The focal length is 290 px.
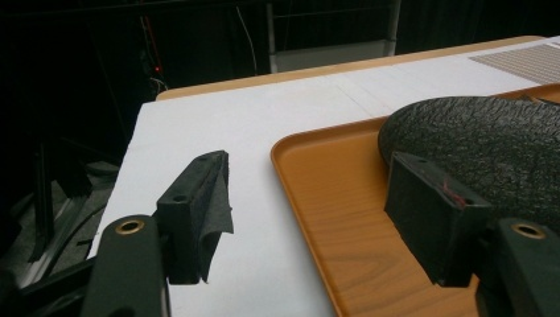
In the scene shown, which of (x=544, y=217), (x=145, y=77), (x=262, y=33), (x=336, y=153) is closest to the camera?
(x=544, y=217)

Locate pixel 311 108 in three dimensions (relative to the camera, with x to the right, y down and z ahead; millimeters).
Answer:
(39, -63, 364)

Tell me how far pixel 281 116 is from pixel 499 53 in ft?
1.36

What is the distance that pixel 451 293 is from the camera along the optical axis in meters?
0.16

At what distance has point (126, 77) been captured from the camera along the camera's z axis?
1235mm

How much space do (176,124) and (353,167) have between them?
22.3 cm

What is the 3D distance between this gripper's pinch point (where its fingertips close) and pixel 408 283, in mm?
104

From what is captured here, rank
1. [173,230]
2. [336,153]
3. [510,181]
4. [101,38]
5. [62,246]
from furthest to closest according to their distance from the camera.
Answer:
[101,38] → [62,246] → [336,153] → [510,181] → [173,230]

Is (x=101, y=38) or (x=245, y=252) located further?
(x=101, y=38)

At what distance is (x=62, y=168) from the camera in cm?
111.8

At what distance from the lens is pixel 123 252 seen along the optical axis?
0.200 feet

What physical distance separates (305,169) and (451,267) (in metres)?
0.19

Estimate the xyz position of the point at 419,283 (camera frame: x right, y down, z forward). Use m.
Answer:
(0.080, 0.072, 0.164)

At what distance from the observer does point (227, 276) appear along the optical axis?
0.594 ft

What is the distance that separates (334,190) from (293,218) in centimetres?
4.2

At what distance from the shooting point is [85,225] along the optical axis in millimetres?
1103

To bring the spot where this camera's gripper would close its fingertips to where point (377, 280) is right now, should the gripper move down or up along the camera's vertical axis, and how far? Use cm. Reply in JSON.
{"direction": "down", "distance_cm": 6.4}

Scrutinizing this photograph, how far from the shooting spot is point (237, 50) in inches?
64.96

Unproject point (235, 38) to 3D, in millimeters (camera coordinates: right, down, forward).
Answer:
(-251, -675, 1610)

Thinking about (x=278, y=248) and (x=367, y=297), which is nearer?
(x=367, y=297)

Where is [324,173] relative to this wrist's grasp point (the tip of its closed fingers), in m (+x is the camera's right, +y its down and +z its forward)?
(0.029, 0.005, 0.138)

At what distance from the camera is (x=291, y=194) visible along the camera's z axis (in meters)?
0.23

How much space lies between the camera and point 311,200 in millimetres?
226

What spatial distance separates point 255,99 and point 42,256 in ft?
3.45

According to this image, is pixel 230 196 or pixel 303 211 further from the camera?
pixel 230 196

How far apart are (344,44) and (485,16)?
73.6 centimetres

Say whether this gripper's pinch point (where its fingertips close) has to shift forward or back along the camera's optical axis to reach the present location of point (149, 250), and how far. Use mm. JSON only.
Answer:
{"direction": "back", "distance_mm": 52}
